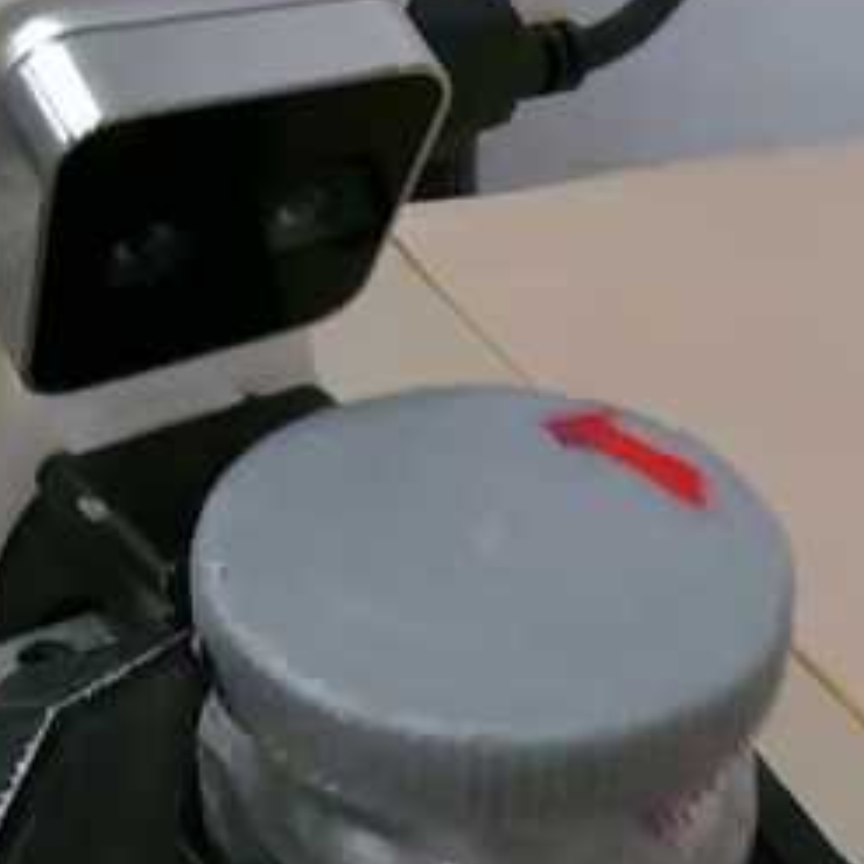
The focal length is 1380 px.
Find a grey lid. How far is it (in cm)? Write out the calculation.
Pixel: (477, 610)
Edge pixels: (194, 606), (788, 606)
Span in pixels = 788 − 194 = 594 px
True span ≈ 4.5 cm
Distance from the camera = focal length × true span ÷ span in pixels = 1380 × 4.5 ÷ 594 = 10.5 cm
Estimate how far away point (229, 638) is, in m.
0.100
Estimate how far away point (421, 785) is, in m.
0.092
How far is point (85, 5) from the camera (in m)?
0.114
